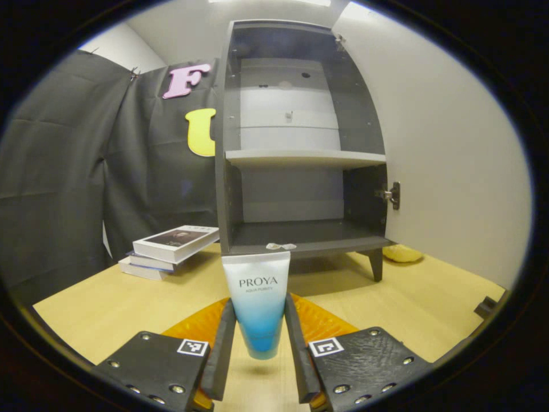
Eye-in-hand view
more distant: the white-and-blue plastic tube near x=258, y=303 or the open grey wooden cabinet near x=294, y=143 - The open grey wooden cabinet
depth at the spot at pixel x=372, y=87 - 31.8 cm
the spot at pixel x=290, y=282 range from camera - 43.9 cm
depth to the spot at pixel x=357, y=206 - 53.1 cm
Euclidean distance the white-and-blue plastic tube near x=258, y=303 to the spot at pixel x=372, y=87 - 54.2 cm
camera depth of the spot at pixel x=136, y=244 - 40.4 cm
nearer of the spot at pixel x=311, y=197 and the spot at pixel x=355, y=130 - The spot at pixel x=355, y=130
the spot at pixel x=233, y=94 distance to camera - 43.1 cm
